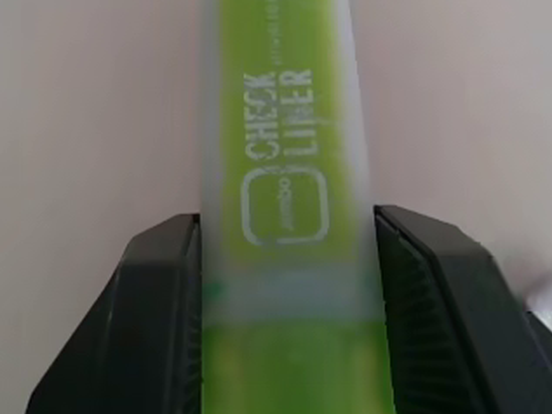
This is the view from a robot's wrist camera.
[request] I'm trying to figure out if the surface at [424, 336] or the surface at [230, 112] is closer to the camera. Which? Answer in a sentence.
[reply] The surface at [424, 336] is closest.
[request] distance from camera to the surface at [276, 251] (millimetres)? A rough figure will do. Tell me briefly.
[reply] 90 mm from the camera.
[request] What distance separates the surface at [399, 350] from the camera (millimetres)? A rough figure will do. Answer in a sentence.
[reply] Its depth is about 83 mm.
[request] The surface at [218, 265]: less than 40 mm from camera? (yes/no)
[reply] No
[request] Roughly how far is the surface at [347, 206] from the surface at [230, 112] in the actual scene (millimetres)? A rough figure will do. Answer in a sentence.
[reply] The distance is about 22 mm.
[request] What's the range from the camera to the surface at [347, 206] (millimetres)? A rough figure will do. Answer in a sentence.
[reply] It's 92 mm away.
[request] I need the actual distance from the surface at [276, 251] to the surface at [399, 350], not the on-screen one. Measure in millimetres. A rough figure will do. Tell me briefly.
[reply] Looks like 20 mm.
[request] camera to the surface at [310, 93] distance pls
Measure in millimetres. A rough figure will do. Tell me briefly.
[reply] Somewhere near 99 mm.
